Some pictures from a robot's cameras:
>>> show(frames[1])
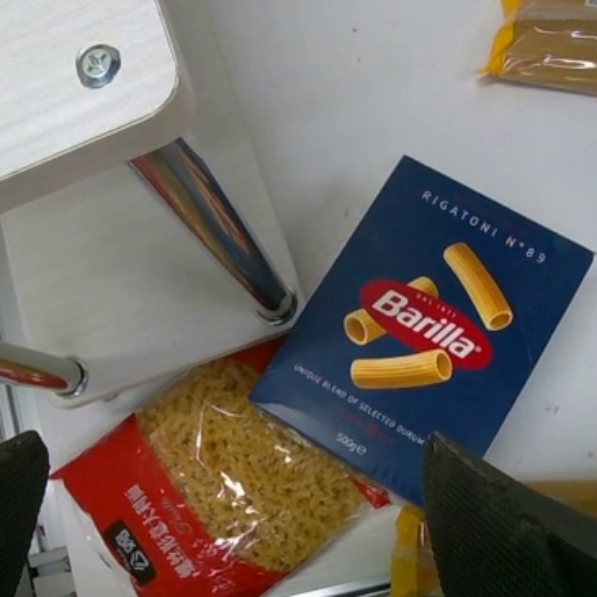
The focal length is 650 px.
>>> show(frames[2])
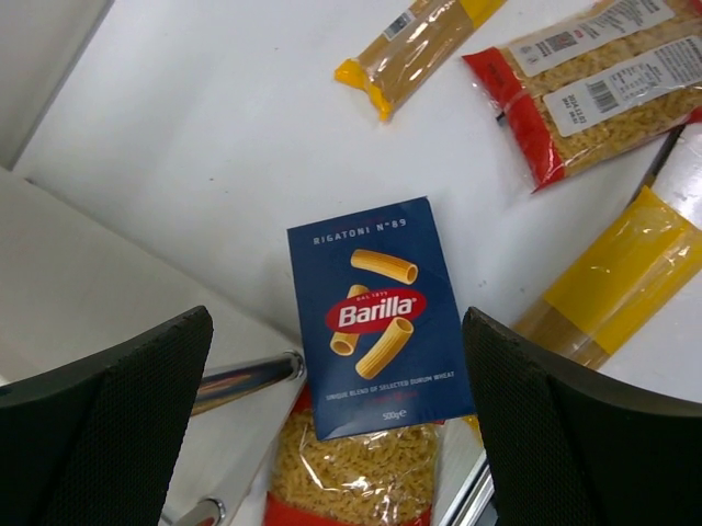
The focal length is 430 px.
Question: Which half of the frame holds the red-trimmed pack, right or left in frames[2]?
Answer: Right

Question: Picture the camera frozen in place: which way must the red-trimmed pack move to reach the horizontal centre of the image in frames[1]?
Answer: Right

